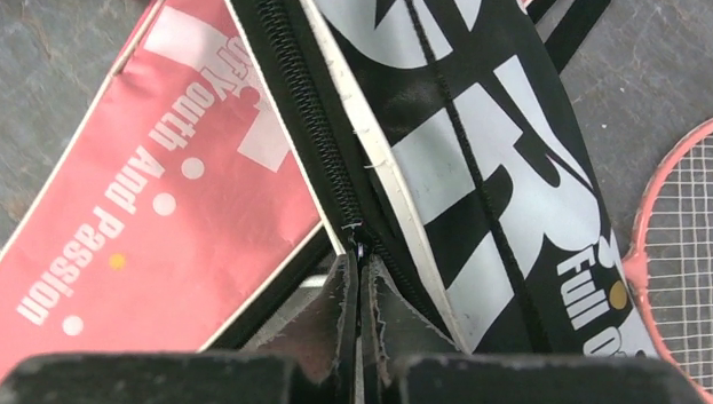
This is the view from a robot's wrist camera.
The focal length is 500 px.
**The spot at pixel (546, 380) — depth? Measure in centimeters.**
3.3 cm.

**does the spot at pixel (153, 13) exceed 50 cm in distance from the camera**
No.

**Can you see whether the spot at pixel (150, 193) or the spot at pixel (571, 48) is farther from the camera?**
The spot at pixel (571, 48).

**Tell me how far into the scene the spot at pixel (314, 73) sits, measured from the camera. Measure in centimeters.**
13.5 cm.

**Give me the depth of the spot at pixel (216, 167). Measure in centimeters.**
27.1 cm.

**What's the length of the vector from the spot at pixel (150, 193) to the spot at pixel (215, 240)? Measure in centimeters.**
4.2 cm.

**Let me check the distance from the spot at pixel (216, 167) to the spot at pixel (314, 73). Measure in centimeters.**
15.1 cm.

**Looking at this photo, what's the depth of the spot at pixel (215, 240)? Measure in centimeters.**
26.7 cm.

